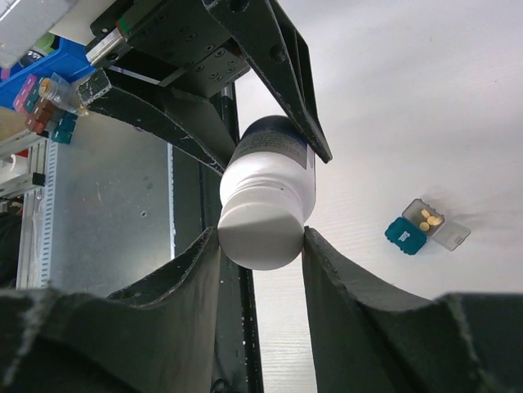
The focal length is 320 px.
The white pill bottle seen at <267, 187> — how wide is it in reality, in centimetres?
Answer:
About 4.7 centimetres across.
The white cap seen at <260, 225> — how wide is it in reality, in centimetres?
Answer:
About 3.7 centimetres across.
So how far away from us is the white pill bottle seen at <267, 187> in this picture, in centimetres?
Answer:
Roughly 13.8 centimetres from the viewpoint.
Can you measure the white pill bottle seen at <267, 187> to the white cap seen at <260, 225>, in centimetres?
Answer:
Approximately 1.6 centimetres.
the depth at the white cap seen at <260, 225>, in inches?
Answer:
Approximately 5.4 inches.
